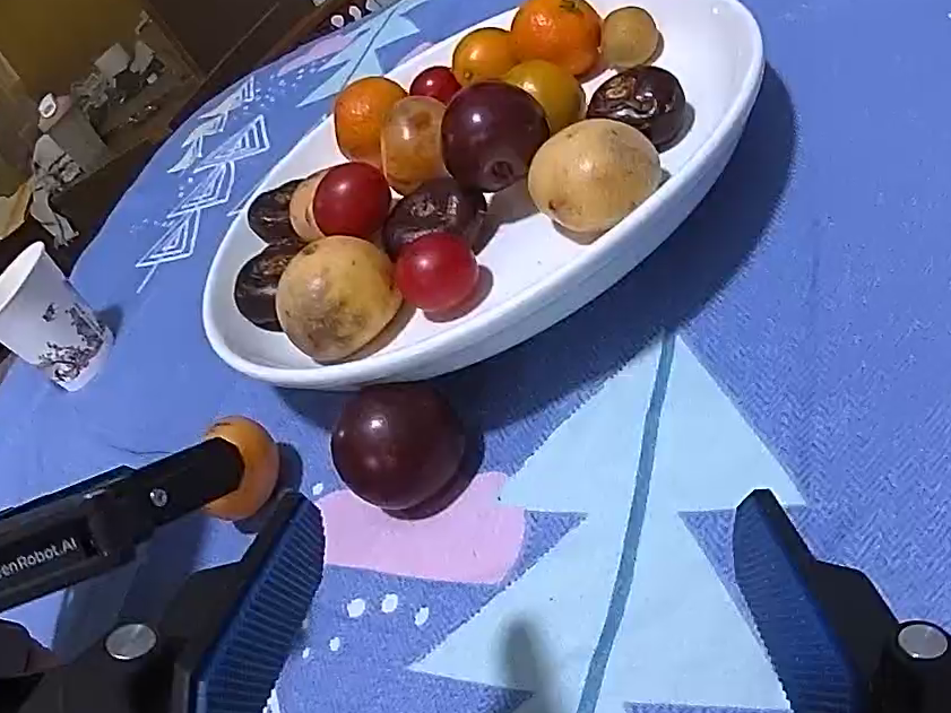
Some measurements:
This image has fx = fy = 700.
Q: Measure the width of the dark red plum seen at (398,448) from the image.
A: 4.0 centimeters.
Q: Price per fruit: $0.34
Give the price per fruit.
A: The price per fruit is $0.34.
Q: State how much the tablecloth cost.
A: Can't tell from the photo.
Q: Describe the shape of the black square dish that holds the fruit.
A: The dish is white and oval.
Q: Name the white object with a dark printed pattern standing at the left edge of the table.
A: It is a paper cup.
